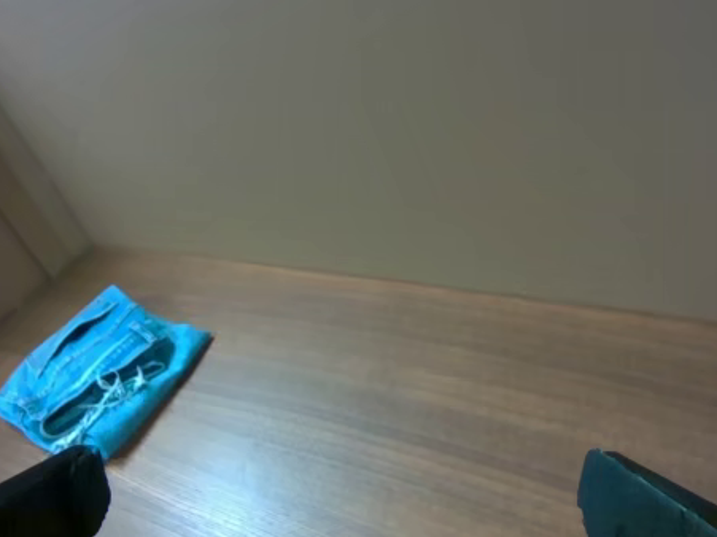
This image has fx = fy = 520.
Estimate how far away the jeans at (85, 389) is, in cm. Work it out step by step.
Real size ≈ 20.4 cm
Edge pixels: (39, 443), (150, 315)
Apparent size = √((150 - 39)² + (443 - 315)²) = 169 px
Depth = focal length · real size / apparent size = 520 · 20.4 / 169 = 62.8 cm
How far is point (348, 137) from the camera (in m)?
0.576
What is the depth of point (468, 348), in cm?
59.9
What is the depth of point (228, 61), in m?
0.574
